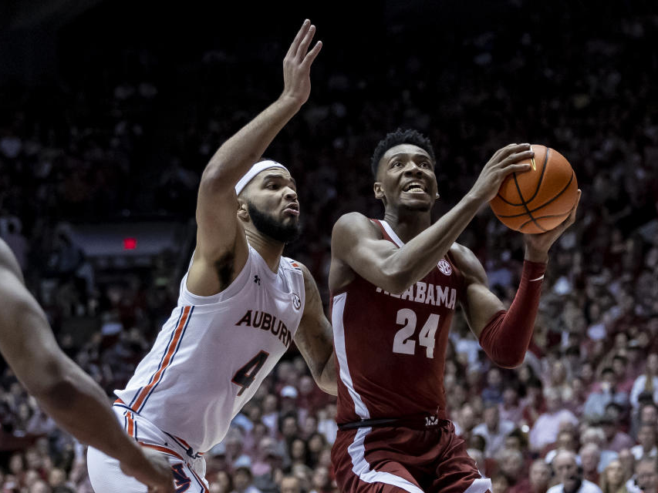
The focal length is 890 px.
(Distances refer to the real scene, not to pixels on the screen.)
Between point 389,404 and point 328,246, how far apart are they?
30.9 feet

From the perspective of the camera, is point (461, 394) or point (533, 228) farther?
point (461, 394)

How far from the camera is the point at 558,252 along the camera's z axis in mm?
10967

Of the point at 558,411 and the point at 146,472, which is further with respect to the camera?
the point at 558,411

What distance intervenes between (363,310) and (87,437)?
1652mm

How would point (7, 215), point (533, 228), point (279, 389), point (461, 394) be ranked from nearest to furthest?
1. point (533, 228)
2. point (461, 394)
3. point (279, 389)
4. point (7, 215)

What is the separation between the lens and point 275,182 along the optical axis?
13.3 feet

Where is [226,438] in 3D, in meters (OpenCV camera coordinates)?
(-1.05, 1.96, 9.10)

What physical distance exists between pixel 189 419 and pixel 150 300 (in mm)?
10239

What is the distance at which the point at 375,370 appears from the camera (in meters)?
3.65

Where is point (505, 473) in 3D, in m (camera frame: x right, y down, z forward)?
(1.41, 1.81, 7.10)

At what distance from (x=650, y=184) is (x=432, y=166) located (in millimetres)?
8160

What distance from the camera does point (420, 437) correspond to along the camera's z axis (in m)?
3.59

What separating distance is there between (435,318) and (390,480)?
2.41 ft

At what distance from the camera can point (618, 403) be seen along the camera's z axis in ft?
25.1

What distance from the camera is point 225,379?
12.0 feet

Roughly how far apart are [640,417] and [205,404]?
16.3 feet

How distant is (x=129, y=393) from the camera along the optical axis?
3658mm

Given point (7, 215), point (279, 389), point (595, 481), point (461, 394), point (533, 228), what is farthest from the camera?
point (7, 215)

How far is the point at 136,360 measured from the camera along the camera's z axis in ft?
40.1

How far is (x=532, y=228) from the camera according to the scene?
3655 millimetres

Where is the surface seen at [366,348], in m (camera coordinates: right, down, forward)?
(0.16, 0.42, 3.69)

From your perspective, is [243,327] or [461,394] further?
[461,394]
